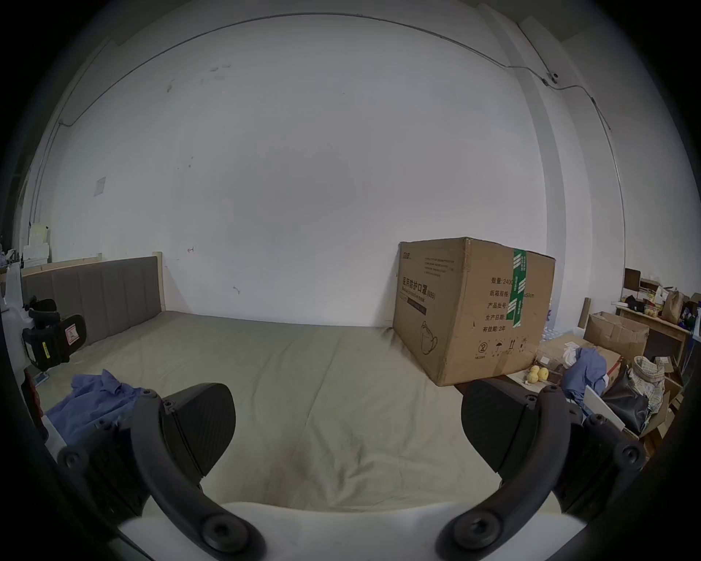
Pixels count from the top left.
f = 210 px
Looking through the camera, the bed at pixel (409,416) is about 0.462 m away.
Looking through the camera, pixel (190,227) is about 0.982 m away.
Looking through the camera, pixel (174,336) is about 0.710 m away.
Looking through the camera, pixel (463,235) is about 1.165 m away.
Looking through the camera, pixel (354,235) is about 1.102 m away.
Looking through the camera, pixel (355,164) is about 1.041 m away.
